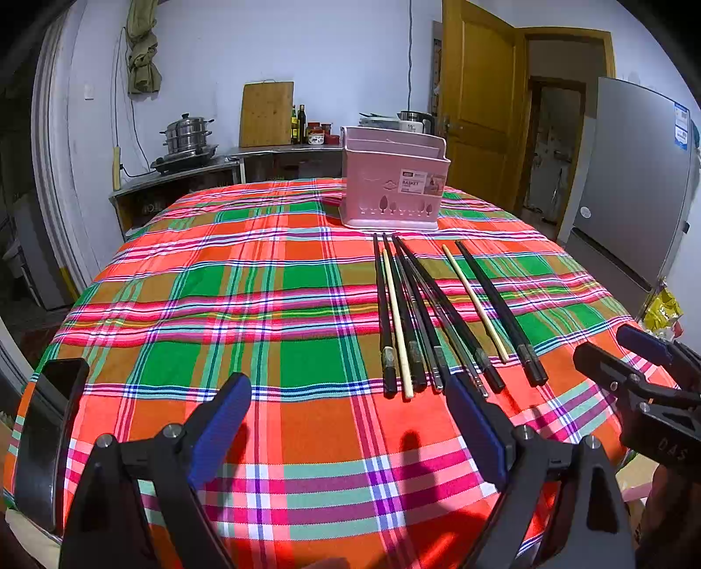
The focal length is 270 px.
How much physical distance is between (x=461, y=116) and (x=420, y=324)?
1.73 m

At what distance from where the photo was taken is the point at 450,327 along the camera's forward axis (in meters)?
0.21

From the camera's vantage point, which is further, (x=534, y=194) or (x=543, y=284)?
(x=534, y=194)

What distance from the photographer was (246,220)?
0.37m

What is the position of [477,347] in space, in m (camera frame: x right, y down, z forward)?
(0.101, 0.036, 0.188)

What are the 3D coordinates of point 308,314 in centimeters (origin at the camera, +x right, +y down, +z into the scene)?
(-3.1, 1.1, 22.0)

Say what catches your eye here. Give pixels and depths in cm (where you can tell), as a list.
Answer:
- grey fridge (635, 184)
- dark phone-like slab (47, 437)
- pink plastic utensil basket (391, 184): 33.4 cm
- steel pot (189, 135): 102.1 cm
- plaid tablecloth (262, 306): 22.5 cm

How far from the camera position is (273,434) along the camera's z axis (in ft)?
0.44

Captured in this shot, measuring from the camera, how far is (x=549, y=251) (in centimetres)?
34.1

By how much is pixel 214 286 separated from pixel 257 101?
160.6 centimetres

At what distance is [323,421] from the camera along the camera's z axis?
14.5cm

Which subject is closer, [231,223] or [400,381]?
[400,381]

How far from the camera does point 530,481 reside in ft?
0.15

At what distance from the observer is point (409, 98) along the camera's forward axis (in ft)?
4.81

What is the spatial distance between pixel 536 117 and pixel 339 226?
3.72 metres

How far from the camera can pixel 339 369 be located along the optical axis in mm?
177

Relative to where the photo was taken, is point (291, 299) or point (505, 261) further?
point (505, 261)

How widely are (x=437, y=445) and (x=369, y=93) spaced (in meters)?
1.93
